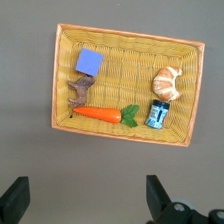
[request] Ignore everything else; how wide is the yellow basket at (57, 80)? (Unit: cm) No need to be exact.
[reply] Maybe 39 cm.
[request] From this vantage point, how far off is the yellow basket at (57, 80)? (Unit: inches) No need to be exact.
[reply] About 21 in.
